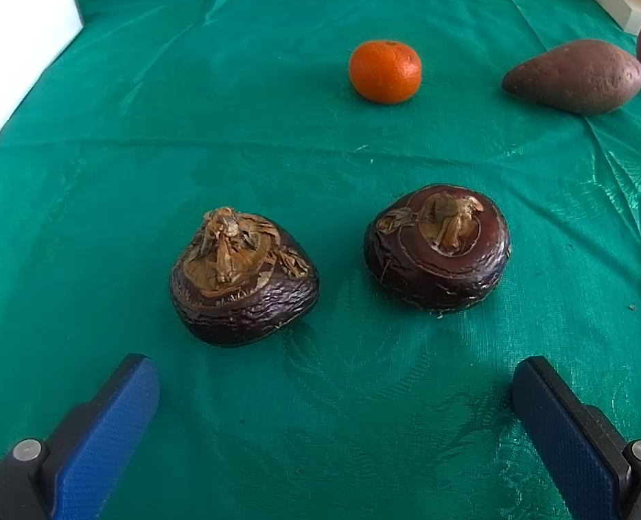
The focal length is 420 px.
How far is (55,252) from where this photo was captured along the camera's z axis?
0.140 metres

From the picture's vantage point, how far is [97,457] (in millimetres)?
76

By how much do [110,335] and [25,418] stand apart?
1.68 inches

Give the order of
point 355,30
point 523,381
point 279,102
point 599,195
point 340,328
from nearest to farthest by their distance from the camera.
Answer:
1. point 523,381
2. point 340,328
3. point 599,195
4. point 279,102
5. point 355,30

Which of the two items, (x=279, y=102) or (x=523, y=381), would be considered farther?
(x=279, y=102)

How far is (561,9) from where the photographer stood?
0.858 feet

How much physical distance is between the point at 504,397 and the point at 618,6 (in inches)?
14.24

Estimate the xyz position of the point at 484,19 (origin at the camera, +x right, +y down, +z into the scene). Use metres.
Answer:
(0.110, -0.161, 0.236)

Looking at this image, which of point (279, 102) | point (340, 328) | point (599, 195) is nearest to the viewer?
point (340, 328)

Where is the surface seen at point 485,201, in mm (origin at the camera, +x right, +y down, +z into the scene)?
(50, -17, 121)

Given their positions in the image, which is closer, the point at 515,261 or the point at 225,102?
the point at 515,261

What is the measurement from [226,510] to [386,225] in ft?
0.297

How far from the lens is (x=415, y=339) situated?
4.69 inches

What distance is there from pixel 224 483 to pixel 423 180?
12.3cm

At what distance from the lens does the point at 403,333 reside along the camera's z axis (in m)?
0.121

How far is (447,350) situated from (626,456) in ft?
0.201

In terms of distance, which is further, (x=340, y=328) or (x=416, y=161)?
(x=416, y=161)

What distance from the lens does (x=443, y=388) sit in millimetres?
111

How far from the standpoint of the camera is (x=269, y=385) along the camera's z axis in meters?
0.113

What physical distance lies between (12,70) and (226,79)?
14.4 centimetres

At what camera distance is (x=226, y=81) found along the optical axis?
19.4 centimetres

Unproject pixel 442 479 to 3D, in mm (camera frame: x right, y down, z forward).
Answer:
(31, 57, 97)

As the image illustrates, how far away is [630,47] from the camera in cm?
23.2
